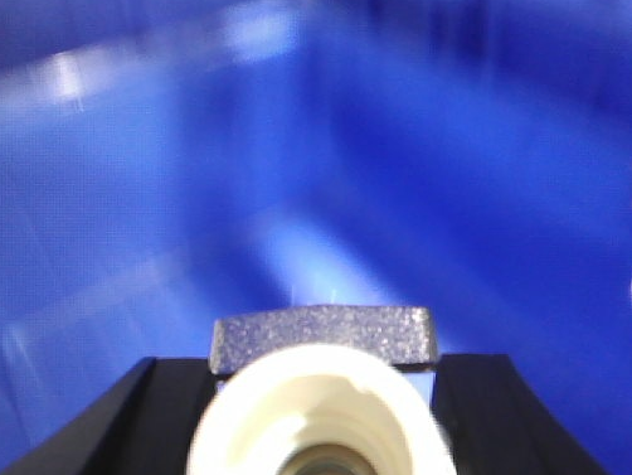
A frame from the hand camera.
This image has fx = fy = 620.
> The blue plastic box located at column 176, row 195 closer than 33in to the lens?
Yes
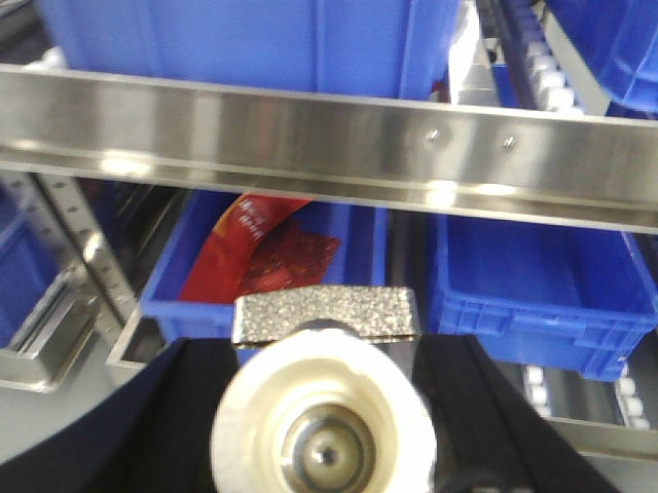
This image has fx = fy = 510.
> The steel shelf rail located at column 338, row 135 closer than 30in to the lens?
Yes
